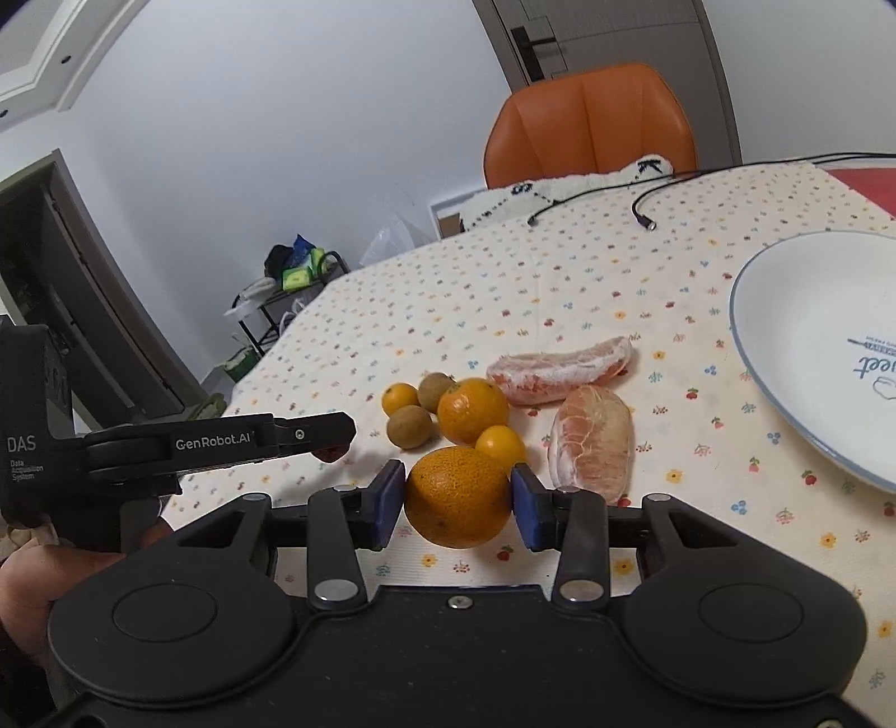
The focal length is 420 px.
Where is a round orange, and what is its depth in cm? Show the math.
Position in the image: (399, 395)
Endpoints: (381, 405), (416, 390)
Apparent size = √((416 − 381)² + (405 − 390)²) = 38 px
Real size ≈ 2.4 cm
Distance from the camera = focal length × real size ÷ apparent size = 420 × 2.4 ÷ 38 = 26.5 cm
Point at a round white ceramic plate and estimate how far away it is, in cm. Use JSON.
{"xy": [813, 302], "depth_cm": 18.3}
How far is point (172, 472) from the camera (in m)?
0.126
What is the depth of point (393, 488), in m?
0.114
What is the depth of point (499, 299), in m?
0.353
